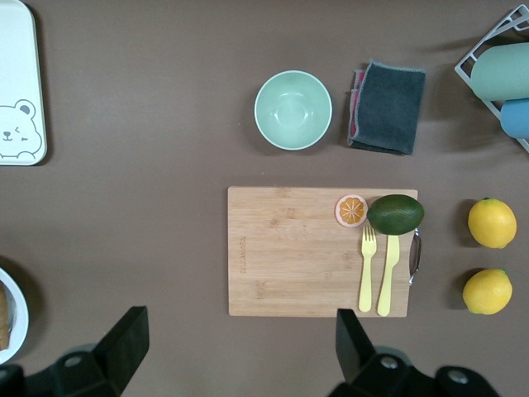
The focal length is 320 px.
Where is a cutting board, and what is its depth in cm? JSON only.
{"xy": [294, 260], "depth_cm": 57.1}
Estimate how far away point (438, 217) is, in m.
0.572
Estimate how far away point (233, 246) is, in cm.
56.9
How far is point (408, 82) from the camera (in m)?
0.523
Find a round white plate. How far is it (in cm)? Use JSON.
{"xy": [17, 306], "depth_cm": 57.5}
